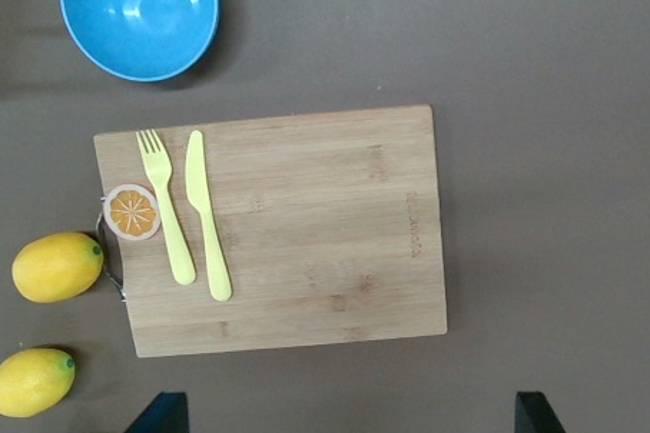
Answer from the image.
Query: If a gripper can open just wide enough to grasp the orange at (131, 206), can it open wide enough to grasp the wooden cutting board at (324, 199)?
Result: No.
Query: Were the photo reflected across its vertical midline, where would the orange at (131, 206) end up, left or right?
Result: Right.
